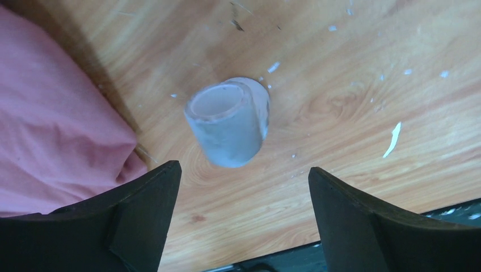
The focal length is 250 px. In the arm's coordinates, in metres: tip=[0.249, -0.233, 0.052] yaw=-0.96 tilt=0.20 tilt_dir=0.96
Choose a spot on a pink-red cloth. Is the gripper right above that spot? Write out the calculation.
Pink-red cloth: at (69, 158)
Where the gripper would land: (248, 127)
Error right in the image ~ -0.123 m
Error up in the image ~ -0.010 m
Image right, in the arm's axes = (cos(yaw), sin(yaw)) = (cos(-0.96), sin(-0.96)) = (0.574, -0.819)
Image up, in the arm's axes = (-sin(yaw), cos(yaw)) = (0.819, 0.574)
Move = error right * image right + error up * image up = -0.123 * (0.574, -0.819) + (-0.010) * (0.819, 0.574) = (-0.079, 0.095) m
New position = tip + move = (0.249, -0.233) + (-0.079, 0.095) = (0.170, -0.138) m
Distance to move = sqrt((-0.079)**2 + 0.095**2) = 0.124 m
Lined up (within 0.02 m)? 0.124 >= 0.02, so no
